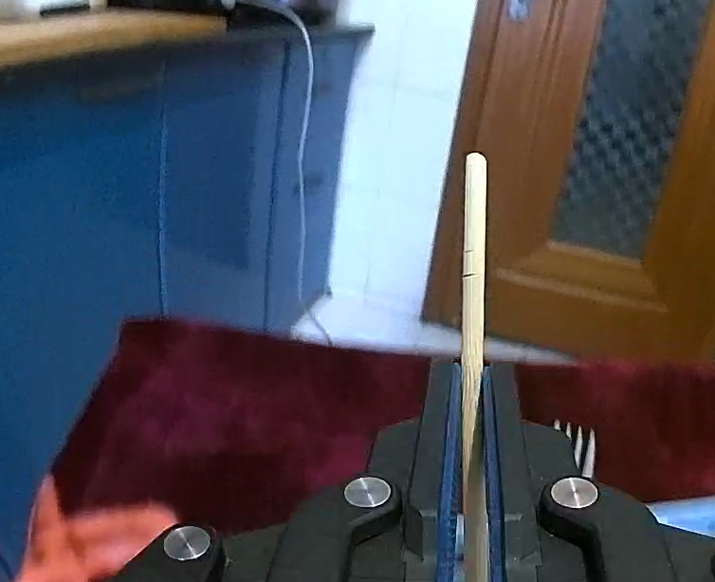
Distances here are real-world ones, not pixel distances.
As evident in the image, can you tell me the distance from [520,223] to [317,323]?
629 millimetres

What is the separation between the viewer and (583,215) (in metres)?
1.41

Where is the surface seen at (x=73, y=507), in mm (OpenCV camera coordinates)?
(-178, 133, 311)

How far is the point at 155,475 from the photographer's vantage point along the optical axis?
34.8 centimetres

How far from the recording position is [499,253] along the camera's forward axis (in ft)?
4.96

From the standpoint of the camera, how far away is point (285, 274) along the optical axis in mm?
1434

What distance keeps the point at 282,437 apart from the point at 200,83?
2.157ft

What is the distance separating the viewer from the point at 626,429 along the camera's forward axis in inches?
16.80

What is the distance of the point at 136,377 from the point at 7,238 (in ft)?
1.02

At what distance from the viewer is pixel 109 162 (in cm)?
72.4

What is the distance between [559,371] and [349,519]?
1.487 feet

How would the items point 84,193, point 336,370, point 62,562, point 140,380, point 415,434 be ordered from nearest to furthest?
point 415,434 < point 62,562 < point 140,380 < point 336,370 < point 84,193

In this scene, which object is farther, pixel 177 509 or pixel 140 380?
pixel 140 380

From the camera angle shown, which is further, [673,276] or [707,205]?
[673,276]

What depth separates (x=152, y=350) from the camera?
457 mm

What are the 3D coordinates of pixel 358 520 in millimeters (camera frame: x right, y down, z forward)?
(-1, 32, 77)

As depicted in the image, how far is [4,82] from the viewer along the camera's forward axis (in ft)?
1.68
